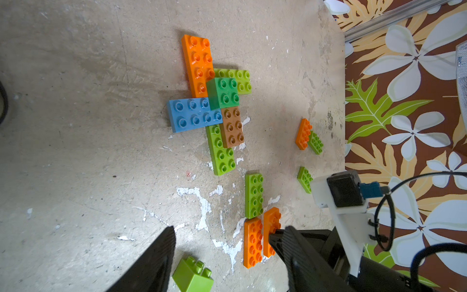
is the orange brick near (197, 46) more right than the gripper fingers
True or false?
False

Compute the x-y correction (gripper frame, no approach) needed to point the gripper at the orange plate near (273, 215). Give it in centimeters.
Shift 6.6 cm right and 12.3 cm down.

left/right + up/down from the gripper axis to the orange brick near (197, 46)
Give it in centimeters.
Move 3.9 cm left and 9.6 cm up.

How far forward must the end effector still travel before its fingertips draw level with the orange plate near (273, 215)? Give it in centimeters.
12.0 cm.

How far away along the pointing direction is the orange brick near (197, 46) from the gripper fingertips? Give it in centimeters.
Roughly 15.1 cm.

